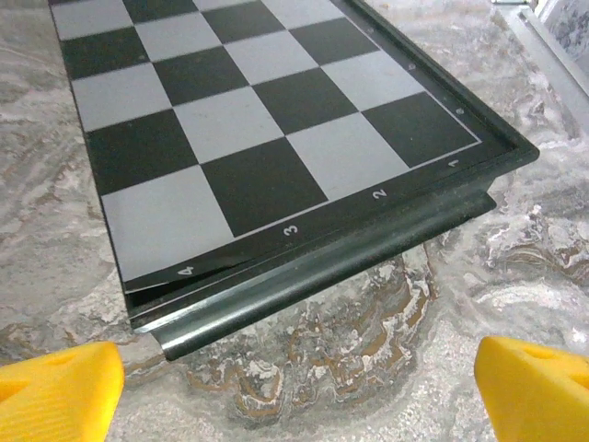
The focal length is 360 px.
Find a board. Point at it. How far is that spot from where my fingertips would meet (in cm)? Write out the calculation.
Where the fingertips would meet: pixel (299, 357), depth ≈ 9.3 cm
Board: pixel (252, 126), depth ≈ 16.4 cm
Ahead = object depth - fingertip depth = 16.4 - 9.3 = 7.1 cm
Right of the fingertips ≈ -2.1 cm
Down from the fingertips ≈ -7.9 cm
Straight-line distance = √(ahead² + right² + down²) = √(7.1² + (-2.1)² + (-7.9)²) = 10.8 cm
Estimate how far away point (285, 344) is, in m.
0.15
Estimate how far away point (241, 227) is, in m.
0.14
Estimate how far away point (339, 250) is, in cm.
14.0
